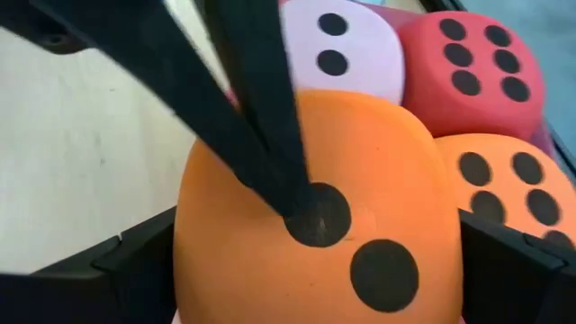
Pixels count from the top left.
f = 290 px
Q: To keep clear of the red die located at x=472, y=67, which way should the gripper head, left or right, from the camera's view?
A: left
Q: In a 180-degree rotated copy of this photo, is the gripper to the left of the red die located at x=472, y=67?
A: no
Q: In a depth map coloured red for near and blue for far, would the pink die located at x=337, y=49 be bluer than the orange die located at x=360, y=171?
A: yes
